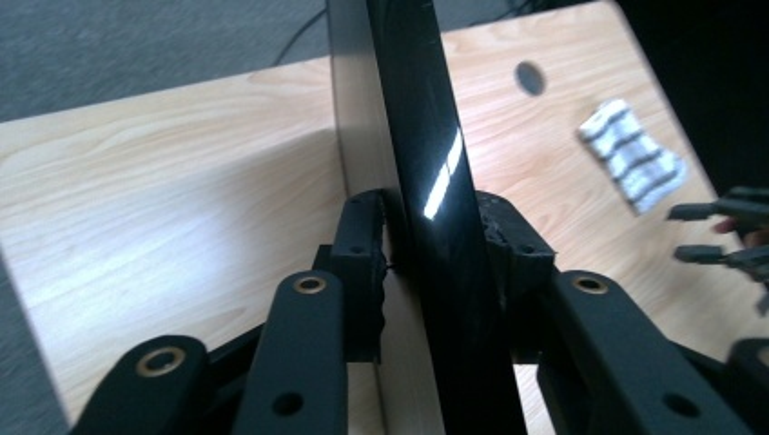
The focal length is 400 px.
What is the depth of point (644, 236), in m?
0.517
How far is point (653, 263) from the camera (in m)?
0.512
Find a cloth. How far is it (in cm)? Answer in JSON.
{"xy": [648, 169], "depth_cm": 51.0}
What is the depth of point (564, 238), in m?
0.464
